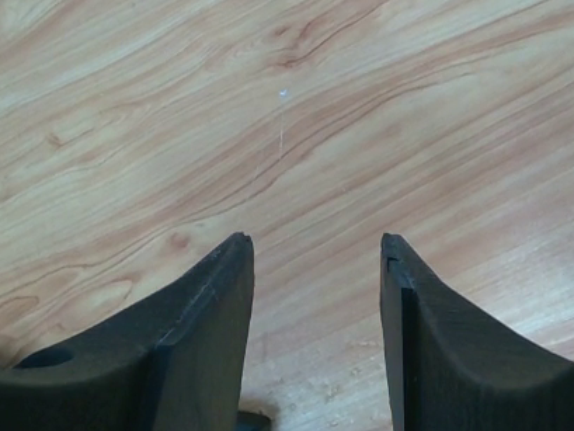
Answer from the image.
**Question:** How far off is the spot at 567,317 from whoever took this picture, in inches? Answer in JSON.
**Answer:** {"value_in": 9.3}

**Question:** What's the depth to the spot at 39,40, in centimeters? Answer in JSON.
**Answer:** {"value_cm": 30.9}

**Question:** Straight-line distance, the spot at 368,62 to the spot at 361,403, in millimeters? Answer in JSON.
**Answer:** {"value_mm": 147}

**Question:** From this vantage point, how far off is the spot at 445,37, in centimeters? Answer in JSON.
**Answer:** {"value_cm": 25.0}

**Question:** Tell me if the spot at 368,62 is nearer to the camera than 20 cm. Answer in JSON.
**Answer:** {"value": false}

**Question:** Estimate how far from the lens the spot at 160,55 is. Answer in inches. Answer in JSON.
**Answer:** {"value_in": 11.4}

